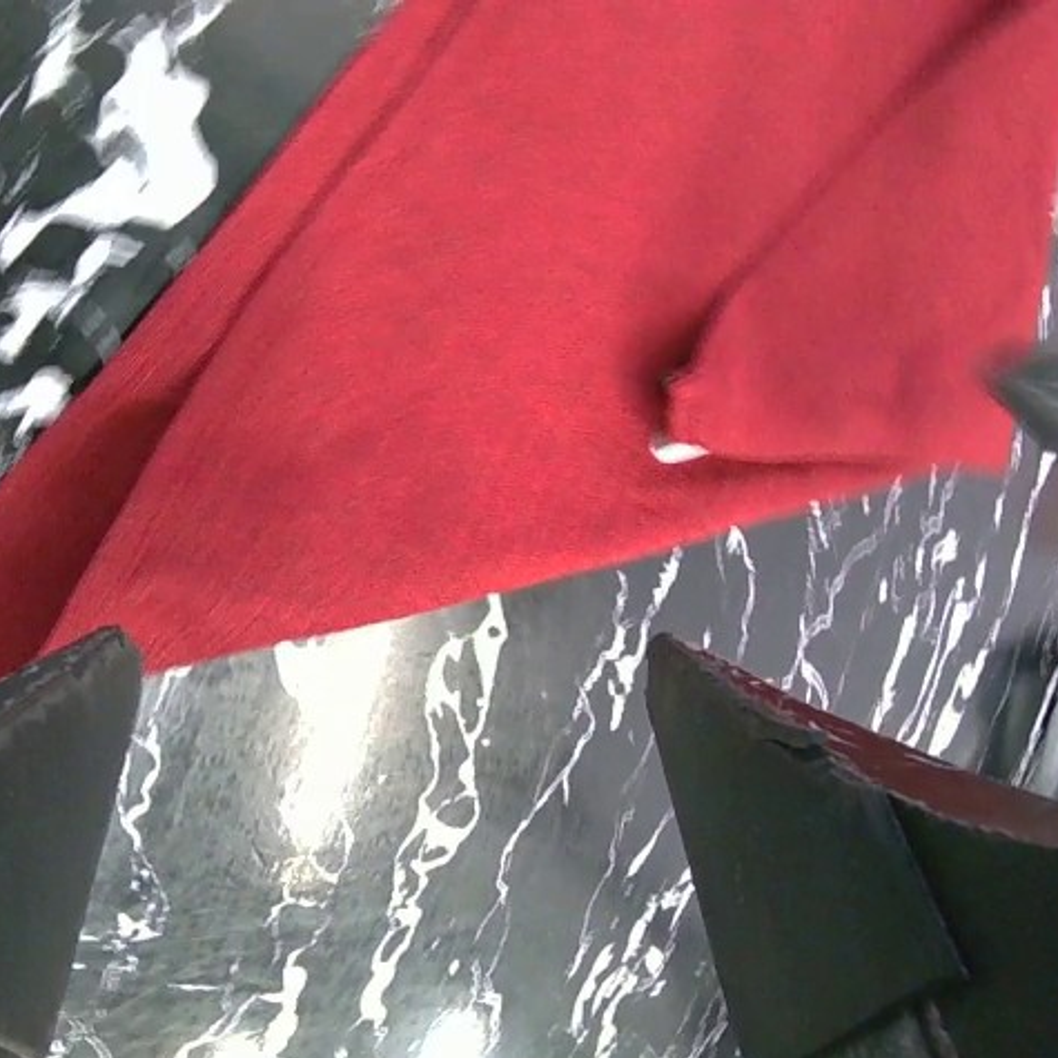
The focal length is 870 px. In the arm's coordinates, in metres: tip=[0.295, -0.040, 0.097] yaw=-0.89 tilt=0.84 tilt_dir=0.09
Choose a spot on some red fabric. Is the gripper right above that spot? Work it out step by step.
Red fabric: pixel (555, 234)
Spot straight below the gripper: (234, 567)
Gap right in the image ≈ 0.105 m
Gap up in the image ≈ 0.088 m
Image right, in the arm's axes = (cos(yaw), sin(yaw)) = (cos(-0.89), sin(-0.89)) = (0.629, -0.777)
Image up, in the arm's axes = (-sin(yaw), cos(yaw)) = (0.777, 0.629)
Move = gap right * image right + gap up * image up = 0.105 * (0.629, -0.777) + 0.088 * (0.777, 0.629) = (0.134, -0.026) m
New position = tip + move = (0.295, -0.040) + (0.134, -0.026) = (0.429, -0.066) m
Distance to move = sqrt(0.134^2 + (-0.026)^2) = 0.136 m
Lined up (within 0.02 m)? 0.136 >= 0.02, so no
